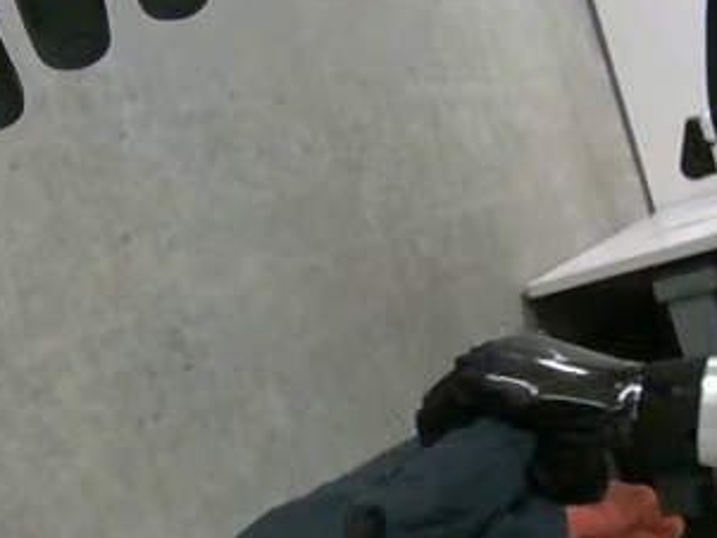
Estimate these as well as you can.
<question>Which has more distance from the camera: the dark blue-grey ribbed garment near 387,524 or the point at 649,124?</question>
<answer>the point at 649,124</answer>
<question>Which has more distance from the camera: the point at 618,296 or the point at 665,117?</question>
<answer>the point at 665,117</answer>
<question>Which has more distance from the camera: the point at 546,305 or the point at 246,13?</question>
<answer>the point at 546,305</answer>
<question>Which has more distance from the camera: the point at 544,136 or the point at 32,536?</question>
<answer>the point at 544,136</answer>
<question>If you measured straight from the dark blue-grey ribbed garment near 387,524 to the point at 32,536 with a ruler, what would you get (m)?</question>
<answer>0.40 metres</answer>
<question>If you stretched a string from the point at 665,117 straight to the point at 544,136, how long would it be (m)?</question>
<answer>0.68 metres</answer>
